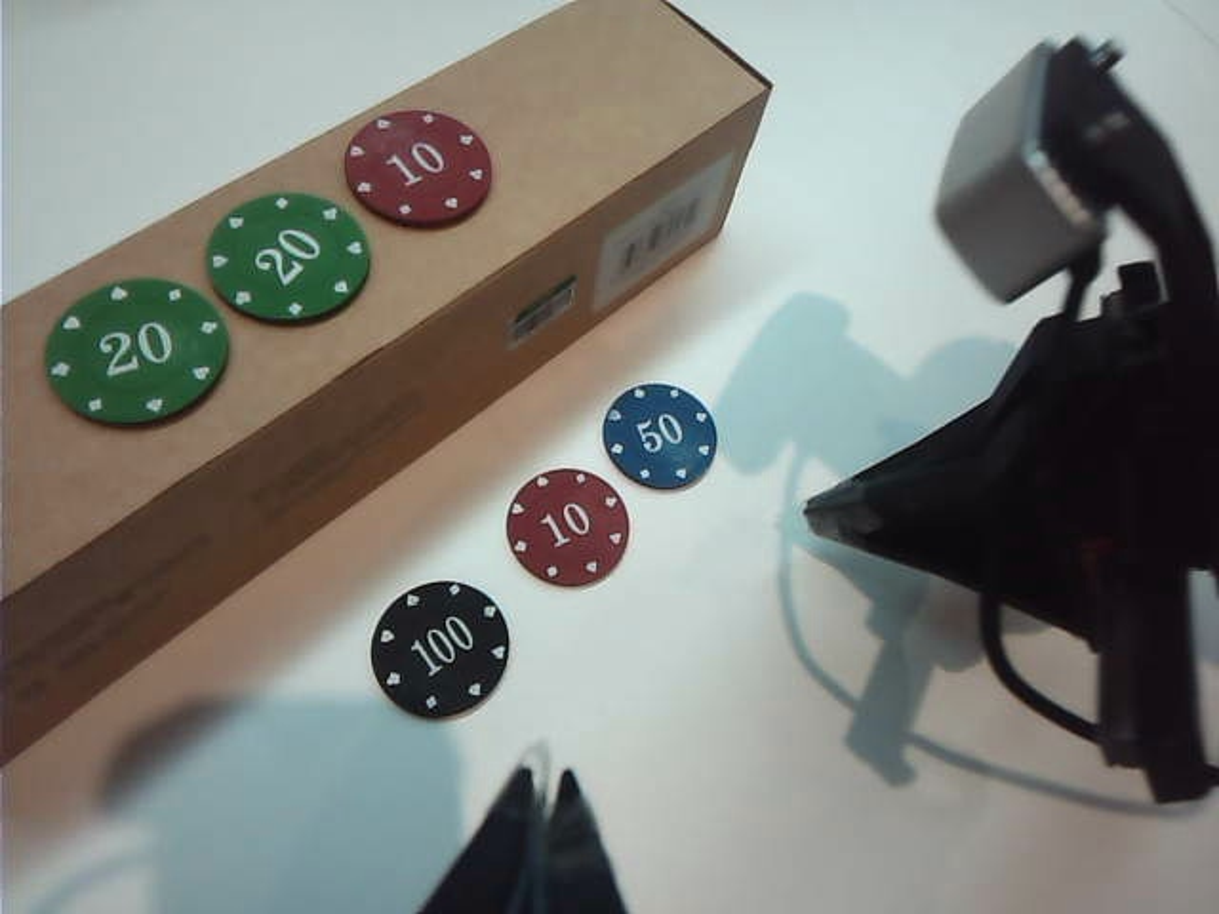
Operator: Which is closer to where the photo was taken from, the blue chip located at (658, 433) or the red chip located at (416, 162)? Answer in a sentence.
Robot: The red chip sits closer.
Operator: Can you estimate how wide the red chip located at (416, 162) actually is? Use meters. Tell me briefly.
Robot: Probably around 0.038 metres.
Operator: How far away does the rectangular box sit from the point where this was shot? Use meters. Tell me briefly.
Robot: Depth: 0.256 metres.
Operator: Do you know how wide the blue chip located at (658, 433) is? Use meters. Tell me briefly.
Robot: Probably around 0.038 metres.
